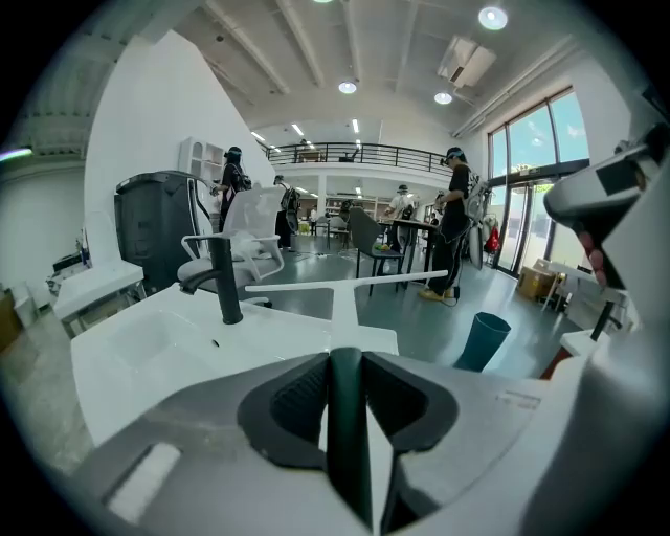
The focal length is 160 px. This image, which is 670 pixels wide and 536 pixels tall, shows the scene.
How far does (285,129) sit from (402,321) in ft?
26.674

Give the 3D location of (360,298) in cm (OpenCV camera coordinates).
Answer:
(19.8, 24.9, 142.8)

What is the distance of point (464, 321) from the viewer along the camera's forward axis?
1146 mm

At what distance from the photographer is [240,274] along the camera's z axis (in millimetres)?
659

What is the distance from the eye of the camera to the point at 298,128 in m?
5.148

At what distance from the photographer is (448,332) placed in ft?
3.343

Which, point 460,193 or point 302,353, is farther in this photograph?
point 460,193

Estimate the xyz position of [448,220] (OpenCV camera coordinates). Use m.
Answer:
(0.986, -0.466, 1.219)

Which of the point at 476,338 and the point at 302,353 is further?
the point at 476,338

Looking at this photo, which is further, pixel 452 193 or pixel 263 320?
pixel 452 193

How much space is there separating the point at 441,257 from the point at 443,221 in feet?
1.104

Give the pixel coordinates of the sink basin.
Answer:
(147, 351)

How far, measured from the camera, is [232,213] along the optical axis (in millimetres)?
933

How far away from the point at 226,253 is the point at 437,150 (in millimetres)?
6647

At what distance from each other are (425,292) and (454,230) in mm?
687

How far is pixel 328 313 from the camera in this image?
1.160 metres

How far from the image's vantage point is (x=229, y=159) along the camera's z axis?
156.1 cm

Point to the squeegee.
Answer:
(335, 285)

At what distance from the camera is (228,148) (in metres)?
2.043
